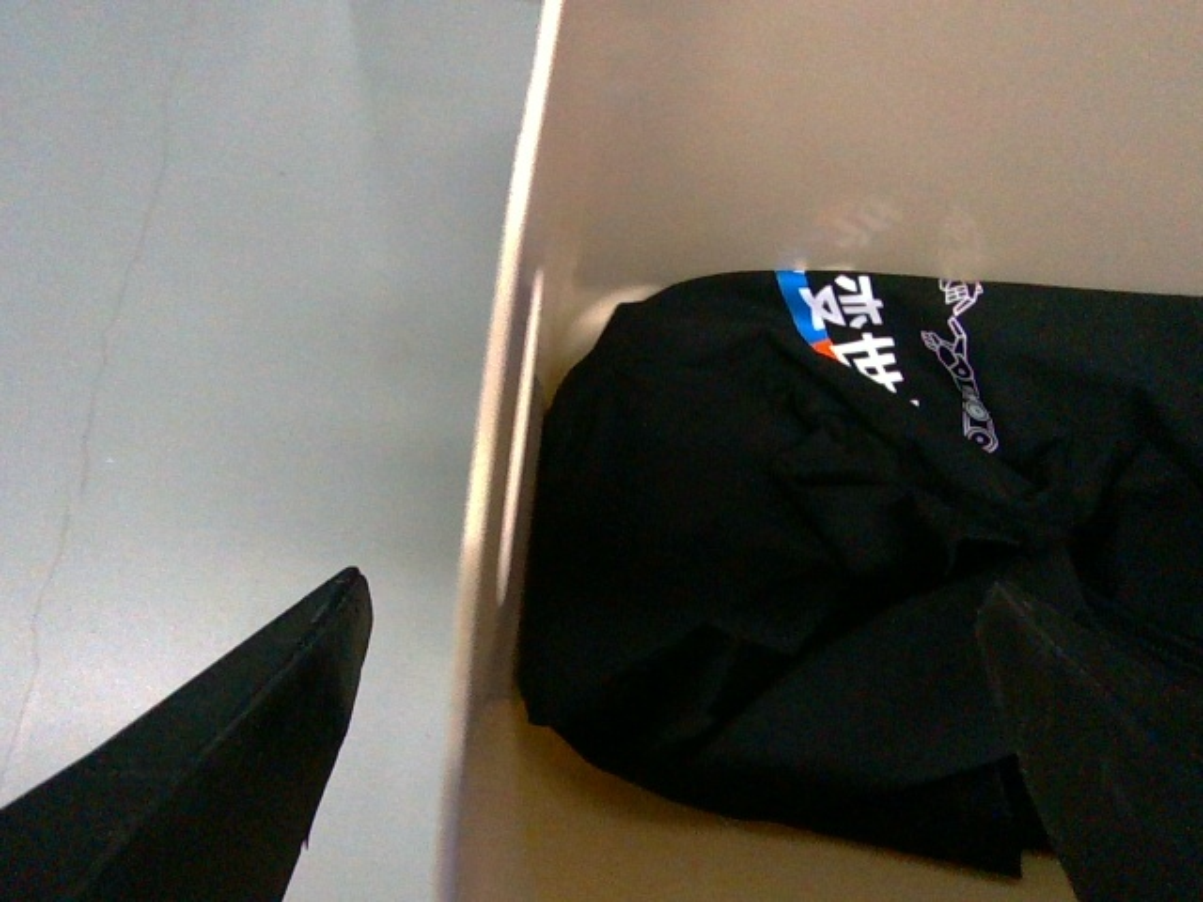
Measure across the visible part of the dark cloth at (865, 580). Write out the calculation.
Physical size ≈ 21.5 cm
Endpoints: (846, 834), (889, 277)
Size in pixels = √((889 − 846)² + (834 − 277)²) = 559 px
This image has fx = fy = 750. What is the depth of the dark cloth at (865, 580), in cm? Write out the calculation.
Depth = focal length × physical size / size in pixels = 750 × 21.5 / 559 = 28.8 cm
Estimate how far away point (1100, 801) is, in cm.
7.9
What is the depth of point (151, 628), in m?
0.32
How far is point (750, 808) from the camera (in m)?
0.26
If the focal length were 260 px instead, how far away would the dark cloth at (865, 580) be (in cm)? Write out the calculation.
Depth = focal length × physical size / size in pixels = 260 × 21.5 / 559 = 10.0 cm
